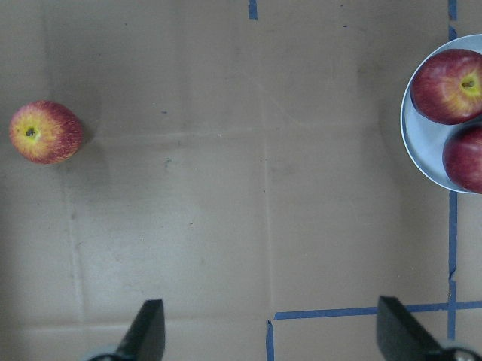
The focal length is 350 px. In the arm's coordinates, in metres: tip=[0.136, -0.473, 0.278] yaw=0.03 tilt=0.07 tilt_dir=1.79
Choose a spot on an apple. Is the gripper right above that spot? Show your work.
Apple: pixel (46, 131)
Where the gripper would land: (256, 217)
Gap right in the picture: about -0.222 m
Gap up in the picture: about 0.106 m
Picture right, in the arm's axes = (cos(yaw), sin(yaw)) = (cos(0.03), sin(0.03)) = (1.000, 0.030)
Picture up, in the arm's axes = (-sin(yaw), cos(yaw)) = (-0.030, 1.000)
Move = gap right * picture right + gap up * picture up = -0.222 * (1.000, 0.030) + 0.106 * (-0.030, 1.000) = (-0.225, 0.099) m
Goal = tip + move = (0.136, -0.473) + (-0.225, 0.099) = (-0.089, -0.374) m
Distance to move = sqrt((-0.225)^2 + 0.099^2) = 0.246 m
Lined up (within 0.02 m)? 0.246 >= 0.02, so no
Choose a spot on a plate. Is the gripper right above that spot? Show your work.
Plate: pixel (424, 135)
Where the gripper would land: (256, 217)
Gap right in the picture: about 0.203 m
Gap up in the picture: about 0.096 m
Picture right, in the arm's axes = (cos(yaw), sin(yaw)) = (cos(0.03), sin(0.03)) = (1.000, 0.030)
Picture up, in the arm's axes = (-sin(yaw), cos(yaw)) = (-0.030, 1.000)
Move = gap right * picture right + gap up * picture up = 0.203 * (1.000, 0.030) + 0.096 * (-0.030, 1.000) = (0.200, 0.102) m
Goal = tip + move = (0.136, -0.473) + (0.200, 0.102) = (0.336, -0.371) m
Distance to move = sqrt(0.200^2 + 0.102^2) = 0.225 m
Lined up (within 0.02 m)? 0.225 >= 0.02, so no
